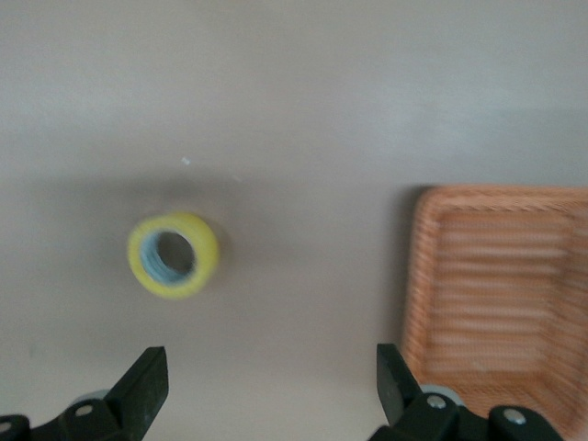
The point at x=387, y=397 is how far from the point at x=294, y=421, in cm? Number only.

47.3

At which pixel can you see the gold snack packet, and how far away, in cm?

Not found.

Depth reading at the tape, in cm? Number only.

49.3

